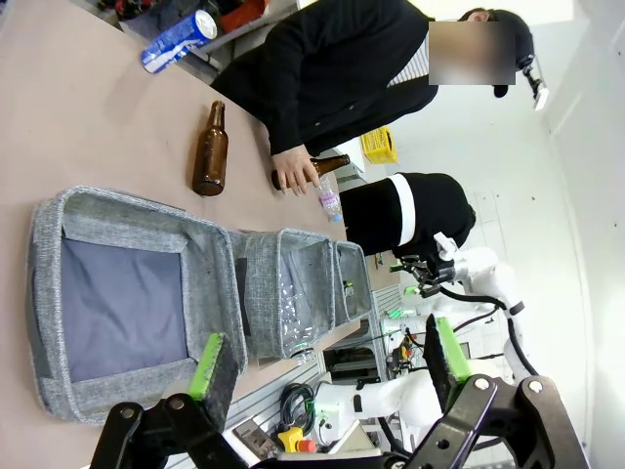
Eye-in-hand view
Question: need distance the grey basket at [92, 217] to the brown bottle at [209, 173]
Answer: They're about 22.5 cm apart.

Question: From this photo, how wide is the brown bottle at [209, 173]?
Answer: The brown bottle at [209, 173]: about 5.1 cm.

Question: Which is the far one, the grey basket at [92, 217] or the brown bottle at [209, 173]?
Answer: The brown bottle, by depth.

